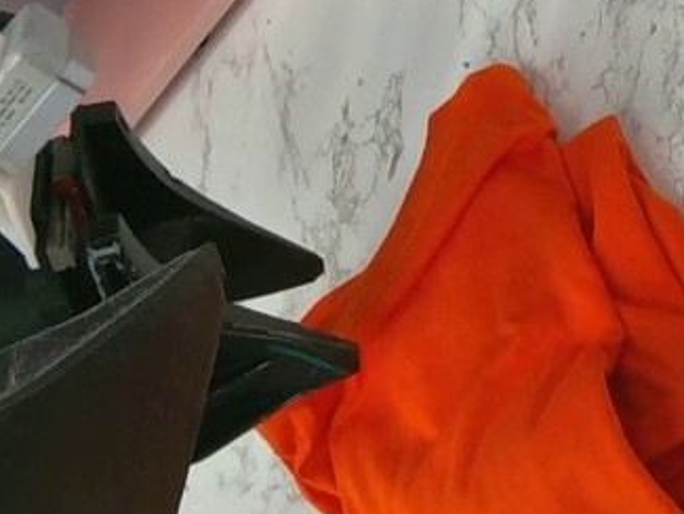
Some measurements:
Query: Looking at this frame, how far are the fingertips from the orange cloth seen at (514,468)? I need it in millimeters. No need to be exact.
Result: 170 millimetres
